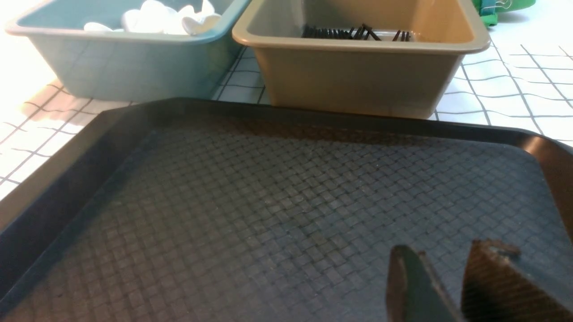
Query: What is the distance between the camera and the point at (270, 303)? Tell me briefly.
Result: 26.0 cm.
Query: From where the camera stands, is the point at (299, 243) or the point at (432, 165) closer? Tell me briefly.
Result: Should be the point at (299, 243).
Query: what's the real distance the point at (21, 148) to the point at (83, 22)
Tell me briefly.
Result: Estimated: 20.1 cm.
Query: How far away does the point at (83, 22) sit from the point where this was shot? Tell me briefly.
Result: The depth is 51.5 cm.
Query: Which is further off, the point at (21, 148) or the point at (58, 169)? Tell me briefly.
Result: The point at (21, 148), it's more distant.
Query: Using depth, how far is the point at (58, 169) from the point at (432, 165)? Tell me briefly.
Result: 31.7 cm
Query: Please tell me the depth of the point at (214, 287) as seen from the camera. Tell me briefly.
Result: Roughly 27.0 cm.
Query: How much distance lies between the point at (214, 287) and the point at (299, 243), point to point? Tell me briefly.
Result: Straight line: 6.8 cm.
